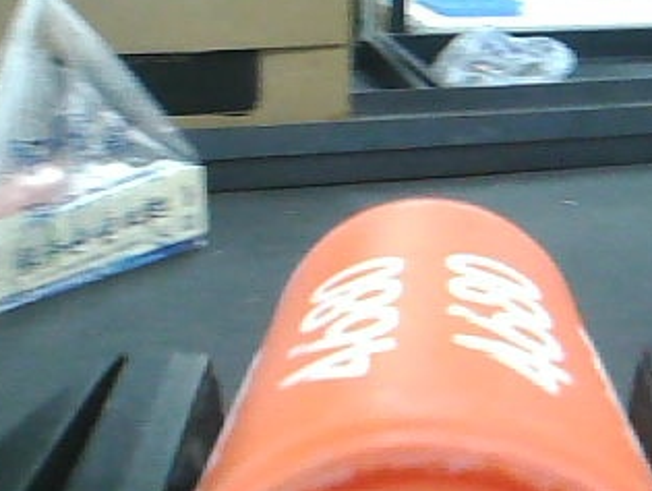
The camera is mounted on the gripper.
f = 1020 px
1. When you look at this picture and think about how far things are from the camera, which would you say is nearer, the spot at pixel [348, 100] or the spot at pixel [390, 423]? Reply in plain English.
The spot at pixel [390, 423].
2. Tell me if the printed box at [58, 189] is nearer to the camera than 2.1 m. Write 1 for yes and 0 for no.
1
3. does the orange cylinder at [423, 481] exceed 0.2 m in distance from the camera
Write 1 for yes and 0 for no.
0
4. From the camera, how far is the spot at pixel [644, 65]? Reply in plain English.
About 2.032 m from the camera.
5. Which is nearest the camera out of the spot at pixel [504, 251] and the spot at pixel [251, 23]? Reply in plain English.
Looks like the spot at pixel [504, 251].
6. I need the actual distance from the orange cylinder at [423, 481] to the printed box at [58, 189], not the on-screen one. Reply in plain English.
They're about 0.798 m apart.
